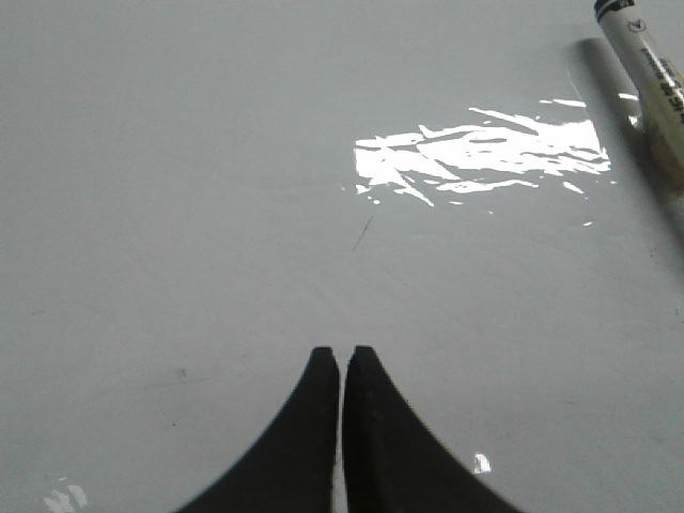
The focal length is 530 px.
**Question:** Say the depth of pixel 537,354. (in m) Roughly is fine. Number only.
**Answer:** 0.19

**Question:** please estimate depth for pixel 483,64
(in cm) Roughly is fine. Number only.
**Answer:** 24

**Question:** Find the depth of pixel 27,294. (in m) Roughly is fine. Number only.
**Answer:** 0.21

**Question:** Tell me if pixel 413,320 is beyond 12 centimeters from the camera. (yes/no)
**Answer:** yes

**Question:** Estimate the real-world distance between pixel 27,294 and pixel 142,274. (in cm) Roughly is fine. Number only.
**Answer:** 4

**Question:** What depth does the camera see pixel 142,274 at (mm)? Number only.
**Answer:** 207

